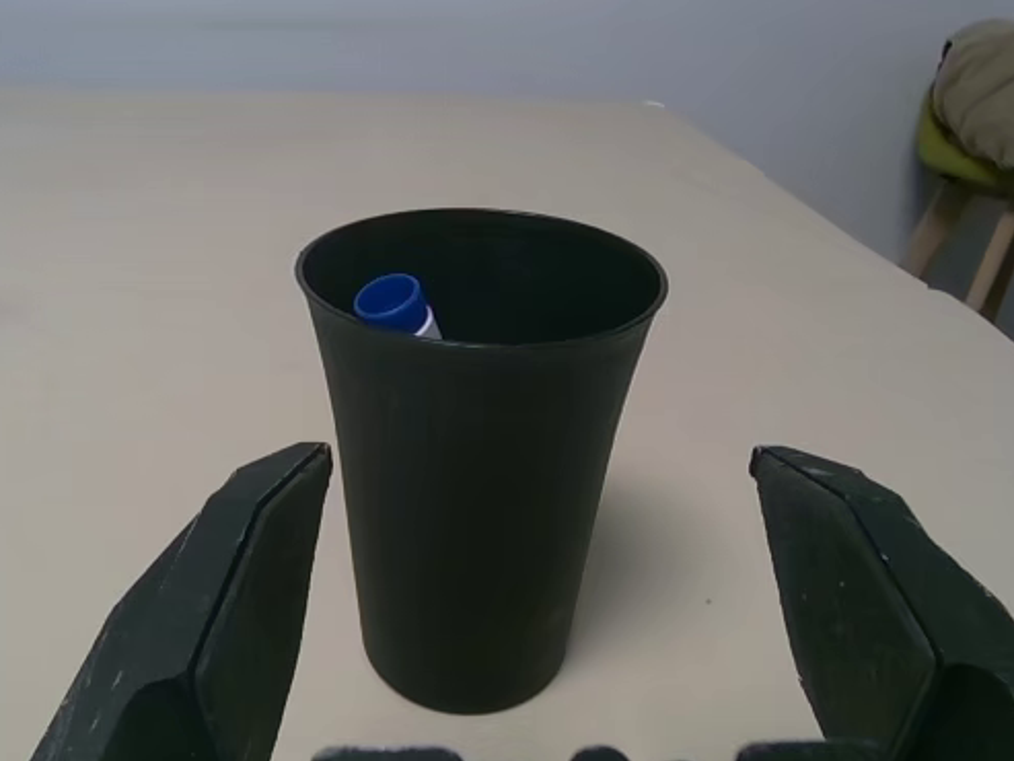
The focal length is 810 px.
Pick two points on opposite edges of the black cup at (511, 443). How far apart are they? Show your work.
Physical size ≈ 13.1 cm
Edges: (469, 210), (554, 676)
Size in pixels = √((554 − 469)² + (676 − 210)²) = 474 px
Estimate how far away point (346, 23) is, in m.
1.281
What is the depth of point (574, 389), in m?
0.166
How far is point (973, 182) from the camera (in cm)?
134.6
